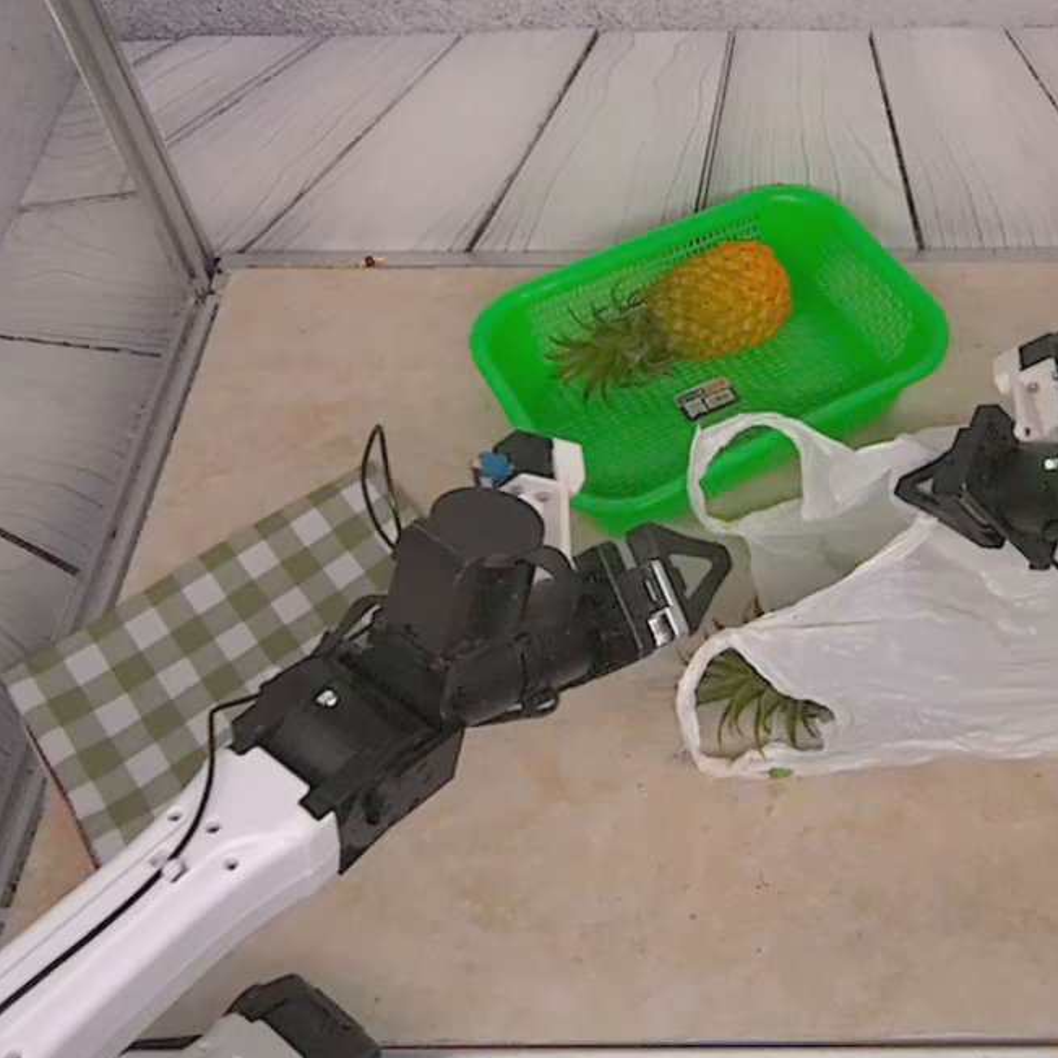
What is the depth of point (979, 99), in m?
1.14
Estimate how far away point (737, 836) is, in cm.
86.7
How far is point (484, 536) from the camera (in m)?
0.58
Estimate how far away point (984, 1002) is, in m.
0.80
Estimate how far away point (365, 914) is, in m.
0.84
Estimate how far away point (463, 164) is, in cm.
118.5
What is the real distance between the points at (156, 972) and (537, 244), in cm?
86.9
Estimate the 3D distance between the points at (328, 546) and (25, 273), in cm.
32.3
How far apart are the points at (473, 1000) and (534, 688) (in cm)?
30.3
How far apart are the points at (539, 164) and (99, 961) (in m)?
0.83
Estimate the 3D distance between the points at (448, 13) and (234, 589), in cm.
51.6
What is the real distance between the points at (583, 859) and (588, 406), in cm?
39.6
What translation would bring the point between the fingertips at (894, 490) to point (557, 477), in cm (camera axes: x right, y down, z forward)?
-21.6, -2.3, -12.9
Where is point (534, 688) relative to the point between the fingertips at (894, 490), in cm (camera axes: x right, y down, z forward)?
-21.9, 8.0, -20.1
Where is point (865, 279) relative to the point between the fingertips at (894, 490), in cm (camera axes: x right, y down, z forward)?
1.4, -16.0, 27.1
